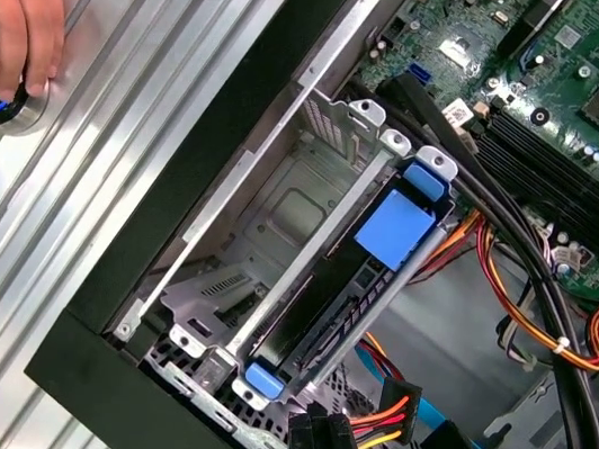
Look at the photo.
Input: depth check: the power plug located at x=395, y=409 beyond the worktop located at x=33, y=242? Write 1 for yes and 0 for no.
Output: 0
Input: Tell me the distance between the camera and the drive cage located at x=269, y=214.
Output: 342 millimeters
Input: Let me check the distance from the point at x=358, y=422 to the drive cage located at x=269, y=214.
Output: 193 millimeters
